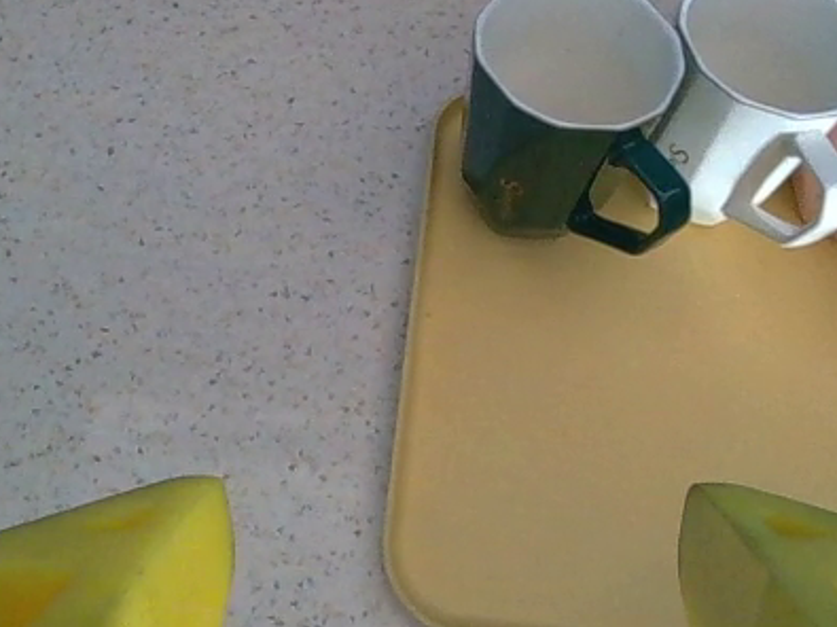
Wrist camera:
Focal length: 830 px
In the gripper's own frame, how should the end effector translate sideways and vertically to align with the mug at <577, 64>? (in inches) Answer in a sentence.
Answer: The in-plane displacement from the gripper axis to the mug at <577, 64> amounts to 1.9 inches to the right and 0.9 inches down.
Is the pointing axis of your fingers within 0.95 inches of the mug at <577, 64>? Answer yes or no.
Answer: no
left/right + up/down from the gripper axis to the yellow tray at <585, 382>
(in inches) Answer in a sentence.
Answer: You'd move 2.3 inches to the right and 6.3 inches down.
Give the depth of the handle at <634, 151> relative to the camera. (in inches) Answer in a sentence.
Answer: I'd say 12.7 inches.
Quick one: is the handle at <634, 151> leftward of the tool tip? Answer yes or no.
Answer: no
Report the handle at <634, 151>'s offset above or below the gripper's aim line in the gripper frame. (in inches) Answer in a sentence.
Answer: The up/down offset of the handle at <634, 151> from the tool axis, in gripper coordinates, is 1.9 inches down.
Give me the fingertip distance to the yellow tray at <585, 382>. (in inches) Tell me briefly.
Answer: About 11.4 inches straight-line.
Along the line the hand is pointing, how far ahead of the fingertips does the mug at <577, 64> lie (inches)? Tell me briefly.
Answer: 10.5 inches from the fingertips.
